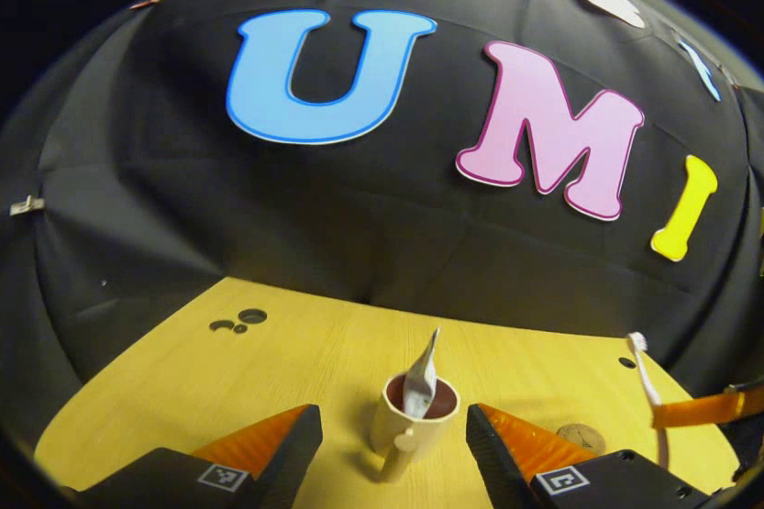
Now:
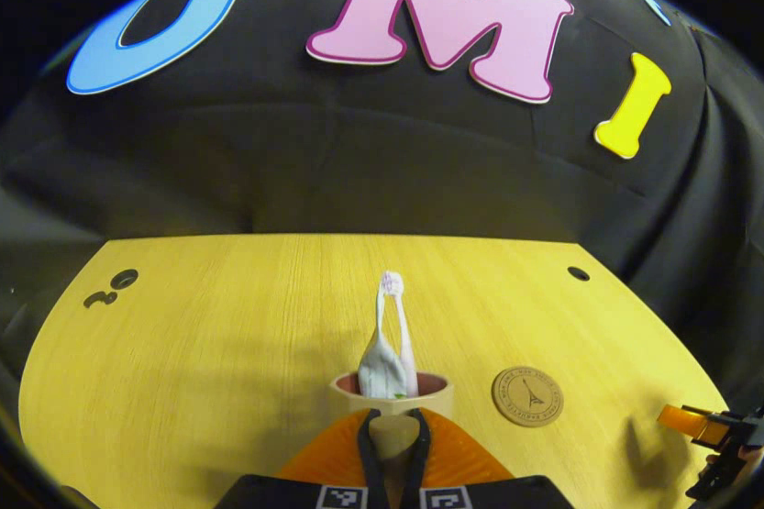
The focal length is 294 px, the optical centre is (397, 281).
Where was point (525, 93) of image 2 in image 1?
[601, 212]
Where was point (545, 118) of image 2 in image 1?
[613, 232]
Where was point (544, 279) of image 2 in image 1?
[599, 366]
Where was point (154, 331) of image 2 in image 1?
[286, 368]
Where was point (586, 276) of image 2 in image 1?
[633, 365]
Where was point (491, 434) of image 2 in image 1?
hidden
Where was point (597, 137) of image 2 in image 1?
[653, 245]
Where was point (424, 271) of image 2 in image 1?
[507, 354]
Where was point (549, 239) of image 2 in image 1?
[606, 335]
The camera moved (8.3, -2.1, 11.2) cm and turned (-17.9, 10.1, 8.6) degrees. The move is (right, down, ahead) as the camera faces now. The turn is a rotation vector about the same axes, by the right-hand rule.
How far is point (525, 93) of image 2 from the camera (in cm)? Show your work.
Match in image 1: (601, 212)
Lens distortion: too large to triangulate
Depth by eye ≈ 32.2 cm
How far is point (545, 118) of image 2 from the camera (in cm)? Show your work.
Match in image 1: (613, 232)
Lens distortion: too large to triangulate
Depth by eye ≈ 36.2 cm
